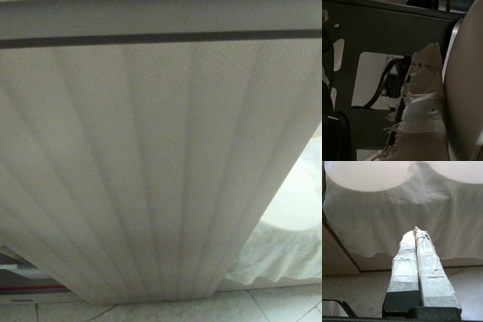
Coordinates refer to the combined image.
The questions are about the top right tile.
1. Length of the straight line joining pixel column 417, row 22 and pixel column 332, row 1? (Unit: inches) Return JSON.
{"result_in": 3.1}
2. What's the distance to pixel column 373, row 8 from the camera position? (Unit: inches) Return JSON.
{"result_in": 12.9}
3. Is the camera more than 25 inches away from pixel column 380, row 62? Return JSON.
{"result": false}
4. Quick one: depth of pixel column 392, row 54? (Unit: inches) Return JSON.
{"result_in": 13.9}
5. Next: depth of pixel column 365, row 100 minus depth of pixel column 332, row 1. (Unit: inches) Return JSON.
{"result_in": 2.3}
